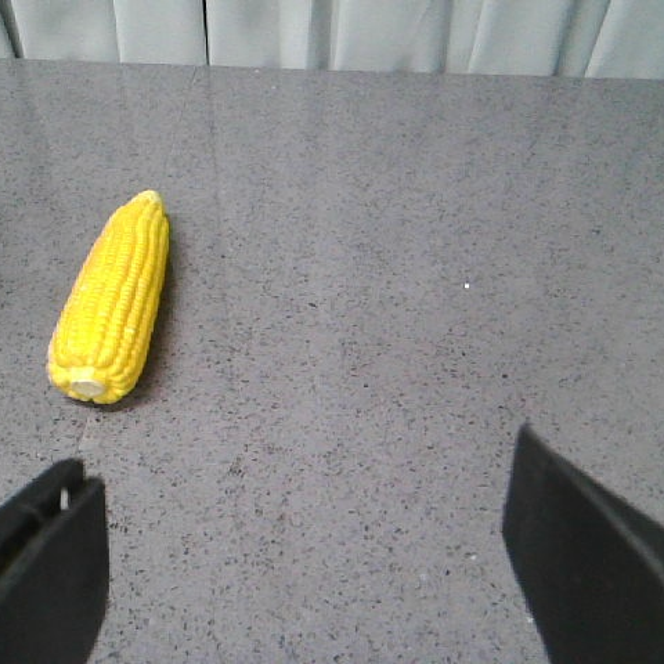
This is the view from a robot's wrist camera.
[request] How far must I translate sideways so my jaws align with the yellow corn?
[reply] left: 10 cm
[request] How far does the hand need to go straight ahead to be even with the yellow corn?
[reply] 23 cm
